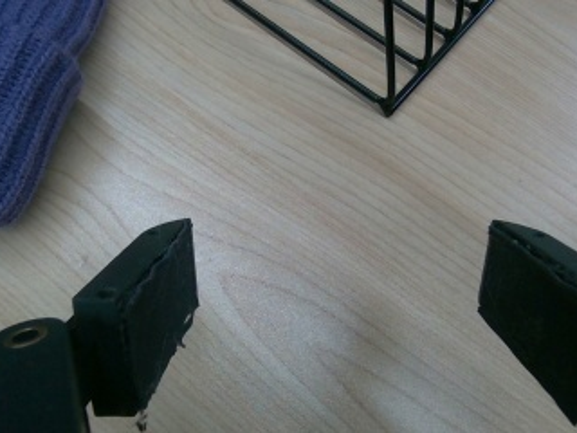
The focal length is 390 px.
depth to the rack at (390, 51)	7 inches
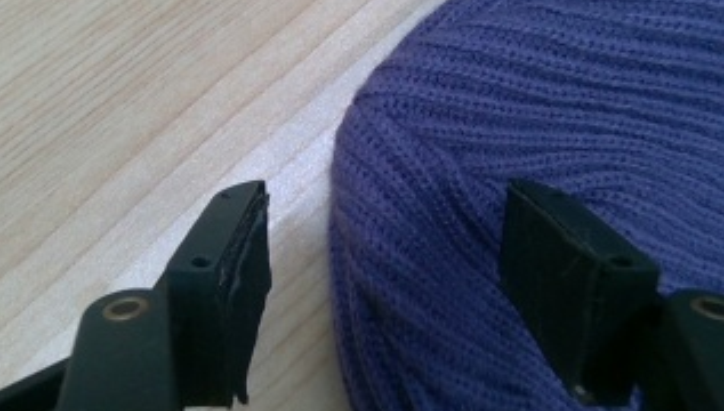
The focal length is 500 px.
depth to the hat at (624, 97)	4 inches
